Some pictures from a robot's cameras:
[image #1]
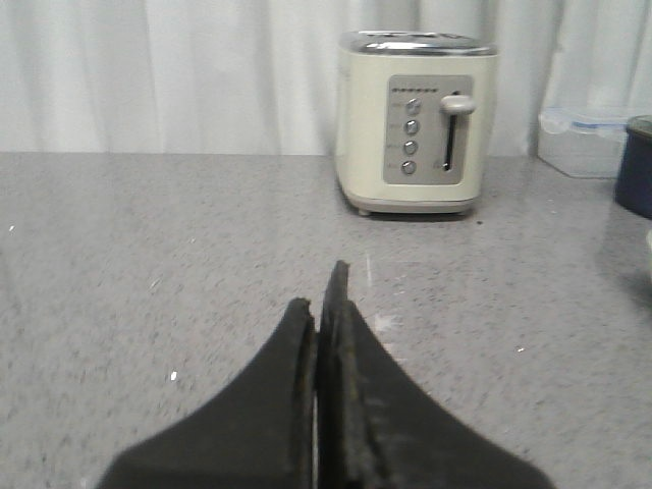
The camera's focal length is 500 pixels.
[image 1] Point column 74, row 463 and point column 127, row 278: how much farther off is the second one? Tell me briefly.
6.5 in.
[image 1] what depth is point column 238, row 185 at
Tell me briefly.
Maybe 24.6 in.
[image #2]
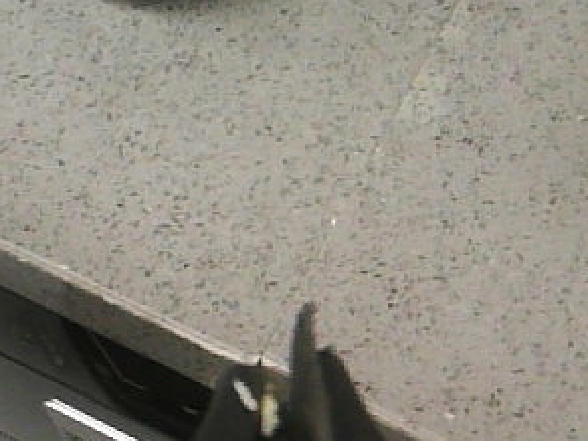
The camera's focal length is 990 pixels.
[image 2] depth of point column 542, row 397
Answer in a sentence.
That's 12.5 in.
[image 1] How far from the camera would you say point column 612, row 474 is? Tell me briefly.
Roughly 9.5 in from the viewpoint.
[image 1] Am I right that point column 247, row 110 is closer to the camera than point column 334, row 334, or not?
No
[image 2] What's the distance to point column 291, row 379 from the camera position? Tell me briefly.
Roughly 4.3 in.
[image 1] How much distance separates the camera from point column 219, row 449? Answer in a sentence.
I'd say 2.4 in.
